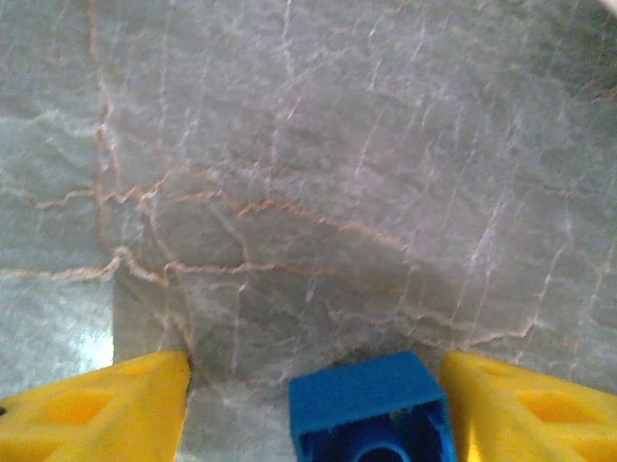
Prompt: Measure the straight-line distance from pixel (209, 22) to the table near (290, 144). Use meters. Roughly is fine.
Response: 0.03 m

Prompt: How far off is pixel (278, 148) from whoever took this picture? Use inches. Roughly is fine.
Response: 3 in

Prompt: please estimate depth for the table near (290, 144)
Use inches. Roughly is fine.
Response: 3 in

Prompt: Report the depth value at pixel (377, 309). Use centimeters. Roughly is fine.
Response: 10 cm

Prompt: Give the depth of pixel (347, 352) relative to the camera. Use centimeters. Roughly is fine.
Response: 10 cm

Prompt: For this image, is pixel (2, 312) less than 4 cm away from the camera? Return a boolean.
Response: false

